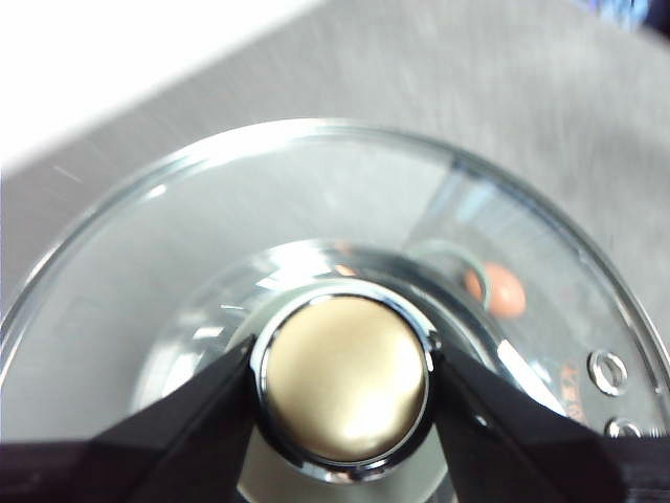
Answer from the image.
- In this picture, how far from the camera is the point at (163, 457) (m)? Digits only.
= 0.073
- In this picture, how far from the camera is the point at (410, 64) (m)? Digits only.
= 0.656
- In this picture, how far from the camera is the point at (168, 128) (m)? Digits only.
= 0.575
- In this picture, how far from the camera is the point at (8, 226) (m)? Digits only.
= 0.499
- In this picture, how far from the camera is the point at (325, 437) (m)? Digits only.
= 0.099
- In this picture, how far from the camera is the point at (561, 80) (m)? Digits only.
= 0.651
